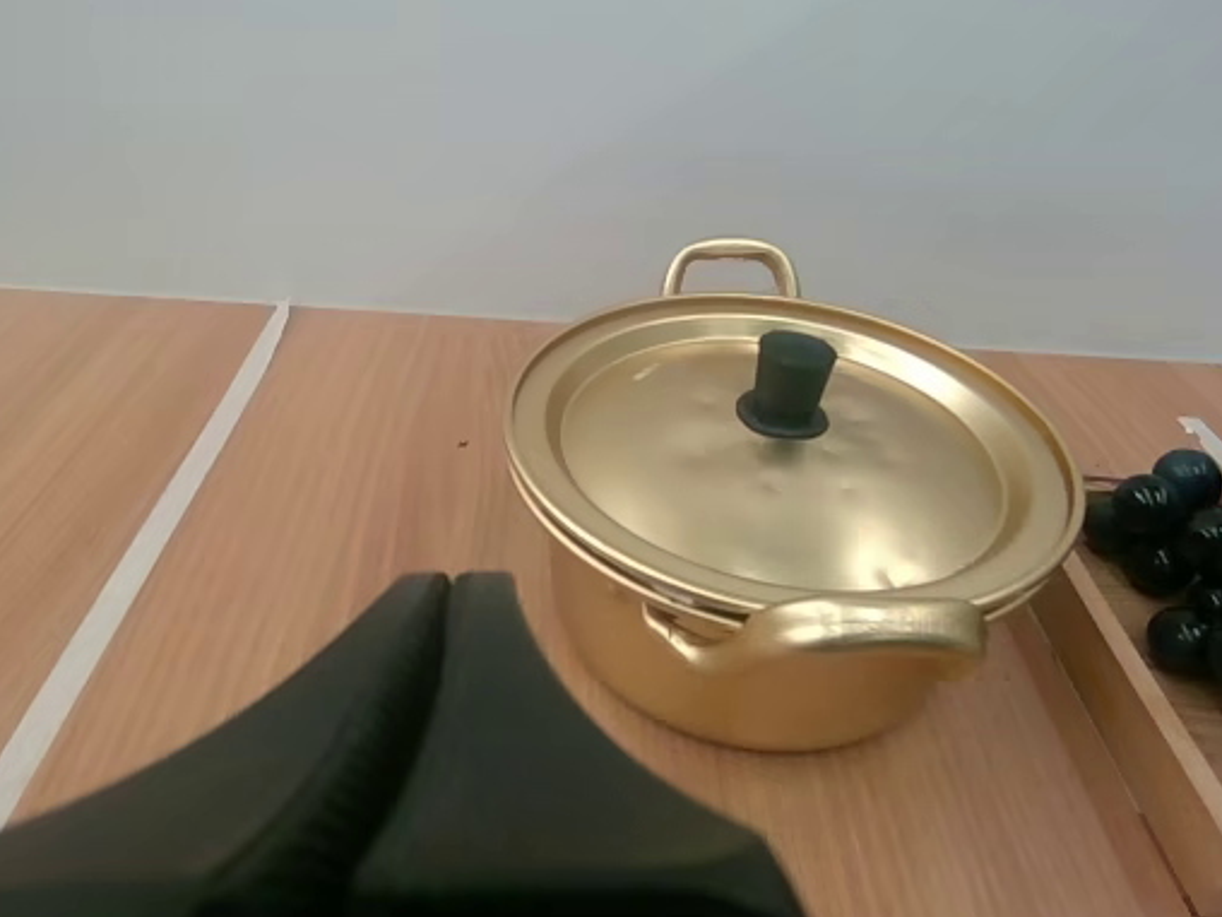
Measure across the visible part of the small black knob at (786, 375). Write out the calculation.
Real span ≈ 3.2 cm
Opposite edges: (778, 437), (793, 332)
Apparent span = √((793 − 778)² + (437 − 332)²) = 106 px
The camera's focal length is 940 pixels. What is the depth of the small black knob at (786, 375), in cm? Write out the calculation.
Depth = focal length × real span ÷ apparent span = 940 × 3.2 ÷ 106 = 28.4 cm
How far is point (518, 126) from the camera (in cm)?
44.9
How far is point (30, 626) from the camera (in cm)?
29.9
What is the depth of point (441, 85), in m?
0.438
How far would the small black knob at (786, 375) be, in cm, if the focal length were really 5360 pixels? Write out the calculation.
Depth = focal length × real span ÷ apparent span = 5360 × 3.2 ÷ 106 = 161.8 cm
